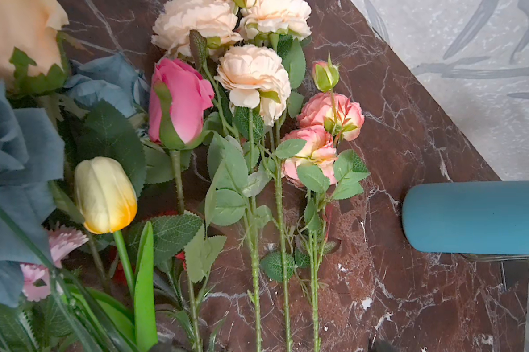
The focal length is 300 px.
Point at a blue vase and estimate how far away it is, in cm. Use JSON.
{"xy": [479, 218], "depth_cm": 37.5}
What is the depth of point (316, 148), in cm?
31.7
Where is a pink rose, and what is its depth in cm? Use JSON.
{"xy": [190, 90], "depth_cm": 20.7}
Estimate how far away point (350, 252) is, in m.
0.403
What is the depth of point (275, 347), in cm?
32.6
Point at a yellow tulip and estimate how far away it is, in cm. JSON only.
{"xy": [107, 205], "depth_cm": 17.7}
